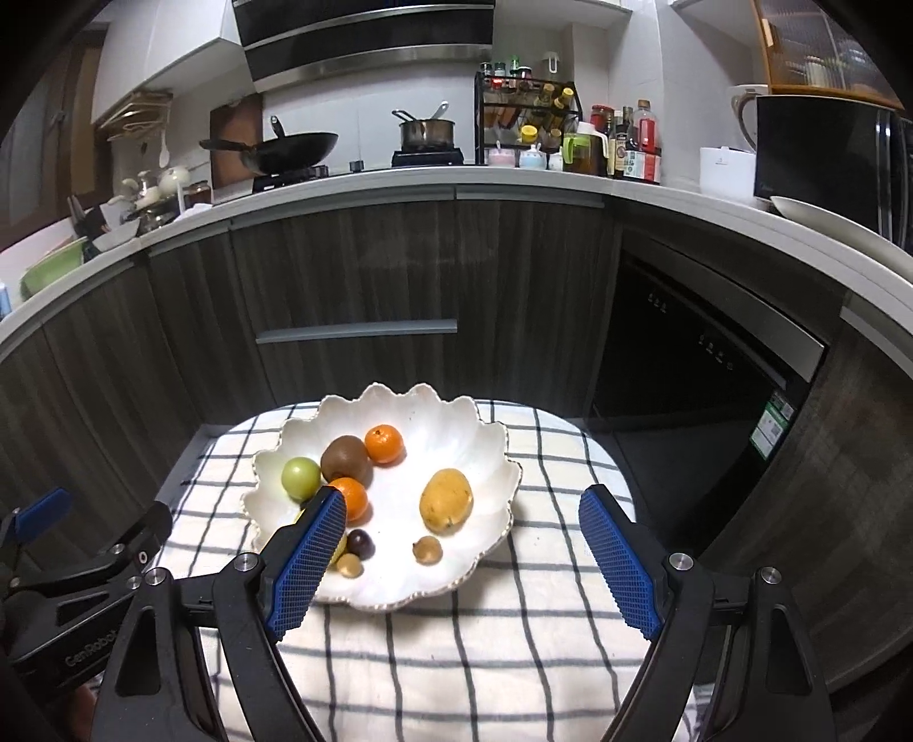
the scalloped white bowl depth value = 17 inches
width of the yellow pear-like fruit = 2 inches
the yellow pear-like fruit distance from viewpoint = 13 inches
